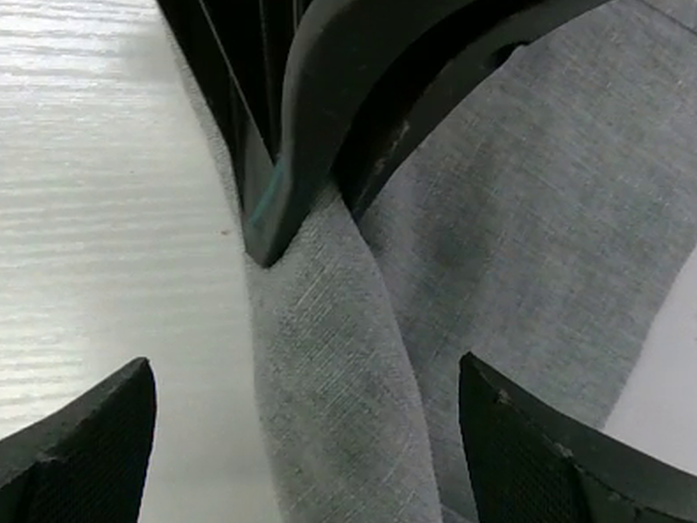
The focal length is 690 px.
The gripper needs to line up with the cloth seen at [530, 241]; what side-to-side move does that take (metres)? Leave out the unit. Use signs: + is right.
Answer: +0.070
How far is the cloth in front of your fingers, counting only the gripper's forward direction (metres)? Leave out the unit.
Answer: 0.069
